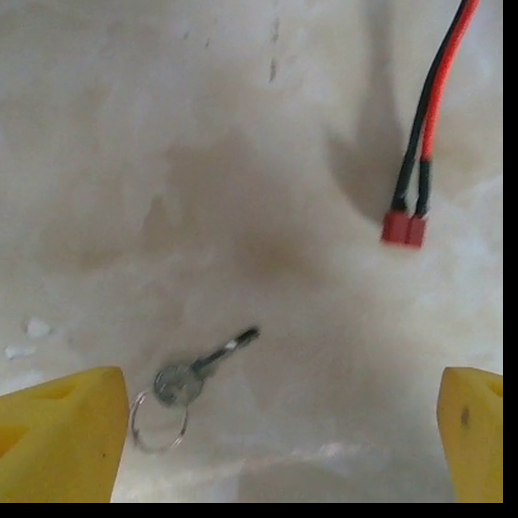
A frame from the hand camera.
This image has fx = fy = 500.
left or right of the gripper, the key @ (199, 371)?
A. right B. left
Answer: B
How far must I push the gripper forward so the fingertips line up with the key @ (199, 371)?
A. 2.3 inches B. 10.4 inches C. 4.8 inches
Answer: A
